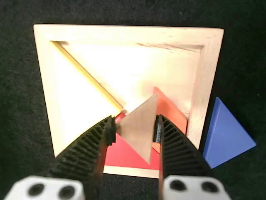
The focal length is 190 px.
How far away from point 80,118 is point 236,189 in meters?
0.15

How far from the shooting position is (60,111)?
0.15 meters

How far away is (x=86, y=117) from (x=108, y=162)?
44 millimetres

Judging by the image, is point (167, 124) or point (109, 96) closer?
point (167, 124)

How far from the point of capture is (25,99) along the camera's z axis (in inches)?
6.13

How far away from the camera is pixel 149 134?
11.6cm

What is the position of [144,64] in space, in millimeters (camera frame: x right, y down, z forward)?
(10, -22, 130)

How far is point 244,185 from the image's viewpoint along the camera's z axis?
166 mm

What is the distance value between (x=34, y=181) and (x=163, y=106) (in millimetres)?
91

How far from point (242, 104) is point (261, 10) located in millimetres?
63

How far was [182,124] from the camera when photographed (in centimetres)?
14.0

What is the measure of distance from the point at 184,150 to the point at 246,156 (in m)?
0.09

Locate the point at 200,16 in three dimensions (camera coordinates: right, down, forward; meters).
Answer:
(0.043, -0.050, 0.119)

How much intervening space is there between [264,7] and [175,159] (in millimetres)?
105

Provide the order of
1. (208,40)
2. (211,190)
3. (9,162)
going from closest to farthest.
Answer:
(211,190)
(208,40)
(9,162)

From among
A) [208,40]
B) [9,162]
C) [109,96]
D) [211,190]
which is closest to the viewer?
[211,190]

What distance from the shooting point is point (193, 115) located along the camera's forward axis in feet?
0.45

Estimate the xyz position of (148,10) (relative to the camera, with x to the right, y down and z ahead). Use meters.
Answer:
(0.011, -0.055, 0.121)

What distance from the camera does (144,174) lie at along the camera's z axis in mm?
162

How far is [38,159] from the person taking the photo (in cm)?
17.7

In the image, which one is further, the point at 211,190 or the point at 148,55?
the point at 148,55

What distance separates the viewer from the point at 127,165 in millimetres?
160
